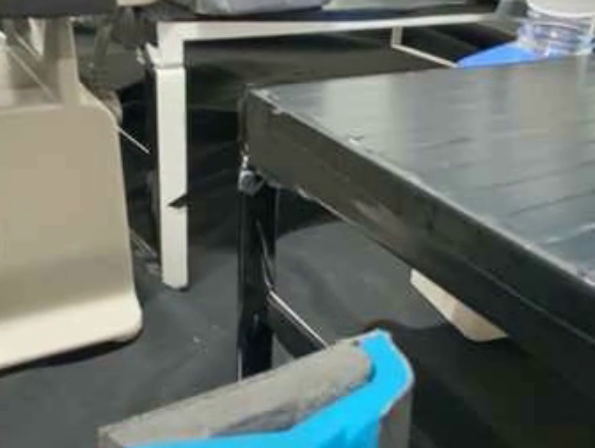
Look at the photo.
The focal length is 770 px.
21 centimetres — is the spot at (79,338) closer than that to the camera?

no

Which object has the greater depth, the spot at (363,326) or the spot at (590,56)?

the spot at (363,326)

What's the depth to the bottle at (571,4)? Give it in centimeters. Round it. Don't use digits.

thirty-eight centimetres

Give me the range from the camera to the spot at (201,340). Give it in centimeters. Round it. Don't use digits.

forty-one centimetres

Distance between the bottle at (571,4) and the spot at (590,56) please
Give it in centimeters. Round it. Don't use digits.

three centimetres

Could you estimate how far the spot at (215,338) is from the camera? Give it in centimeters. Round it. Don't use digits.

forty-one centimetres

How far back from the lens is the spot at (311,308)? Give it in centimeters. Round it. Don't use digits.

forty-five centimetres

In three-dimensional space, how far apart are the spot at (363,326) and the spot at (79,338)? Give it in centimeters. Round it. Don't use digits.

fifteen centimetres

